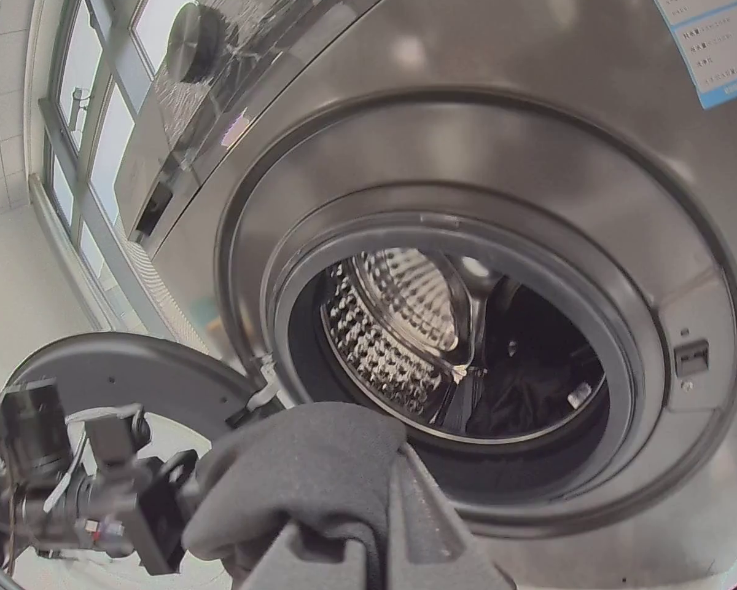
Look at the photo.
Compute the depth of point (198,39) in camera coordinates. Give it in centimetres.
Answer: I'd estimate 15.6 centimetres.
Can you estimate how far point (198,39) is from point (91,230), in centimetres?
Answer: That's roughly 277.5 centimetres.
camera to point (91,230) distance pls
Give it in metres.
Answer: About 1.981 metres.
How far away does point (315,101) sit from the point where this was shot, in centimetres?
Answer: Roughly 16.2 centimetres from the viewpoint.
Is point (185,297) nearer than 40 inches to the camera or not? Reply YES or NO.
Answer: YES
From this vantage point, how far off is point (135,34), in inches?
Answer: Approximately 40.5 inches.
